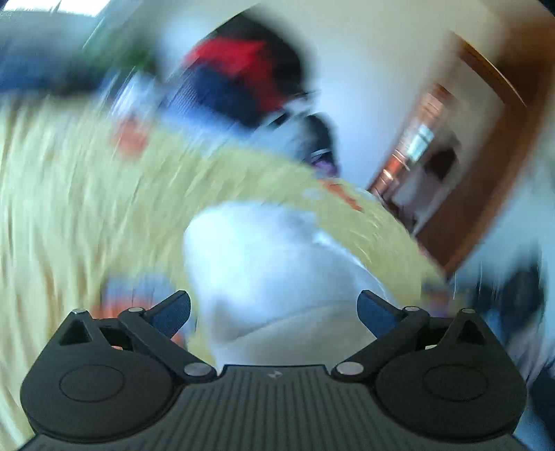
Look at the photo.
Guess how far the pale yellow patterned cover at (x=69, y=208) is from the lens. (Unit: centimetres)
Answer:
25.3 centimetres
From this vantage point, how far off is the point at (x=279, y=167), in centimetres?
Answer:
70.4 centimetres
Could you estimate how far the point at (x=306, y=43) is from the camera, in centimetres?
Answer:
169.9 centimetres
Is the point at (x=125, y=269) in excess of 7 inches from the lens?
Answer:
yes
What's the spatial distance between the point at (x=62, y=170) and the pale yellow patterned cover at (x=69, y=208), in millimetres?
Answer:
91 millimetres
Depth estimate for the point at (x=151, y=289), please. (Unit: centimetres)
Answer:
24.0 centimetres
